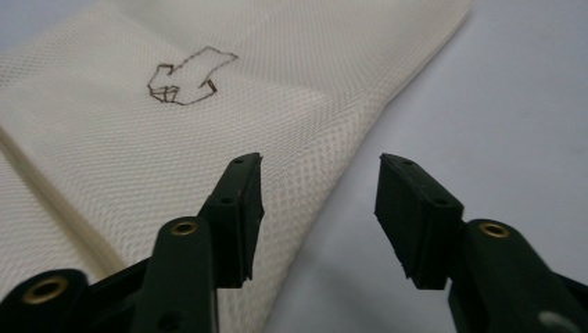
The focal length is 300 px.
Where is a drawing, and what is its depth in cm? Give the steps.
Location: (183, 82)
Edge pixels: (150, 94), (235, 60)
Apparent span = √((235 − 150)² + (94 − 60)²) = 92 px
True span ≈ 6.7 cm
Distance from the camera = focal length × true span ÷ apparent span = 300 × 6.7 ÷ 92 = 21.8 cm
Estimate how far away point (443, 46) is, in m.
0.211
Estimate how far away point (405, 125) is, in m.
0.172
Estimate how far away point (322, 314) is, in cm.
12.2
